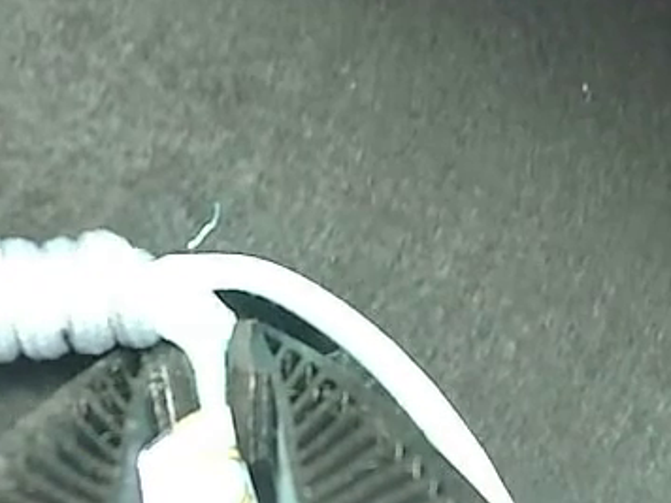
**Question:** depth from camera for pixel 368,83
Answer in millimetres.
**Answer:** around 147 millimetres

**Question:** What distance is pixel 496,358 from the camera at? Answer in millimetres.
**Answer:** around 151 millimetres

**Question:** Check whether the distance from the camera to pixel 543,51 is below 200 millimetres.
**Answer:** yes

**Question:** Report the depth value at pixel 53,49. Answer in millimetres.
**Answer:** around 127 millimetres

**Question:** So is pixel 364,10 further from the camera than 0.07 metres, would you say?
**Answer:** yes

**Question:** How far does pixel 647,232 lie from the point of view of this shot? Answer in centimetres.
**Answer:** around 16.7 centimetres

